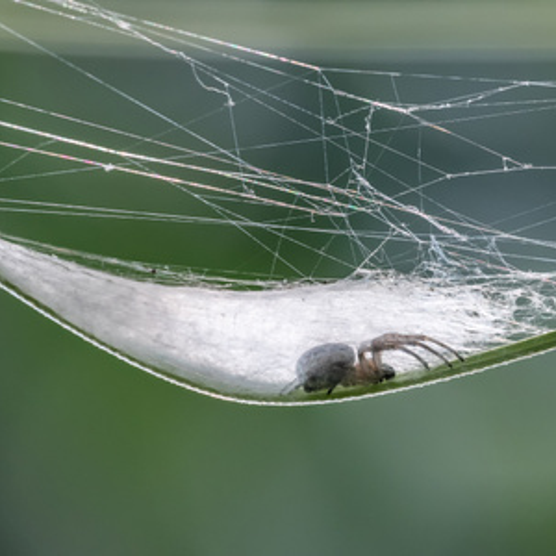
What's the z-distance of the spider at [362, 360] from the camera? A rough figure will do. 109 millimetres
